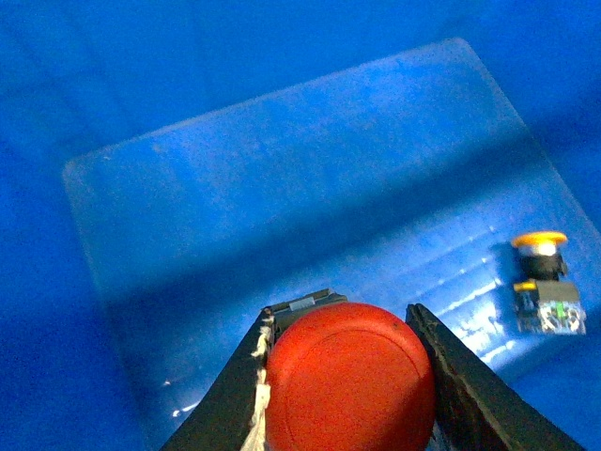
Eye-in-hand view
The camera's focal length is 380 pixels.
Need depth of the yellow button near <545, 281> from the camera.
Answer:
30.1 cm
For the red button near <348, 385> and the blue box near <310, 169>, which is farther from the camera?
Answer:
The blue box
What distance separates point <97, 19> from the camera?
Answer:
20.0 cm
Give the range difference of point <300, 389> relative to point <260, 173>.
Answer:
-24.0 cm
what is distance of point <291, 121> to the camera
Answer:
32.9 cm
